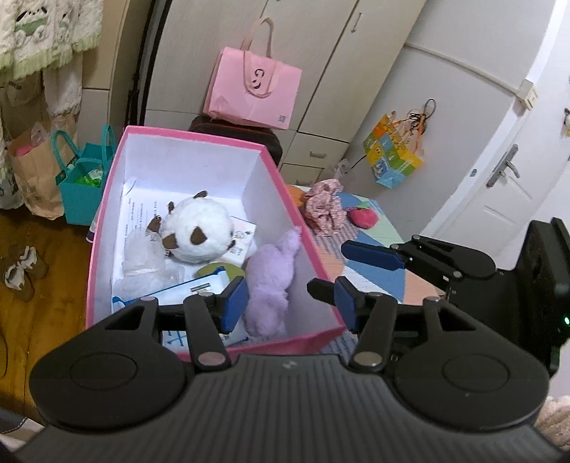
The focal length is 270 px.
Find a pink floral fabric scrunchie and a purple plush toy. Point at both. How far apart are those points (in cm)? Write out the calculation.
Pink floral fabric scrunchie: pixel (326, 206), depth ≈ 46.4 cm
Purple plush toy: pixel (270, 281), depth ≈ 27.0 cm
Difference across the image ≈ 12.2 cm
Depth difference = 46.4 − 27.0 = 19.4 cm
Total distance = √(difference across the image² + depth difference²) = √(12.2² + 19.4²) = 22.9 cm
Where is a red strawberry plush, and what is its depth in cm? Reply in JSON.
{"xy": [363, 216], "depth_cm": 51.4}
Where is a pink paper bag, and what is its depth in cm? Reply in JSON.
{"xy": [255, 93], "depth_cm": 87.4}
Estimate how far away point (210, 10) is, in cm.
68.1
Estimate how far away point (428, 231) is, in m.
0.970
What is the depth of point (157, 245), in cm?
25.4
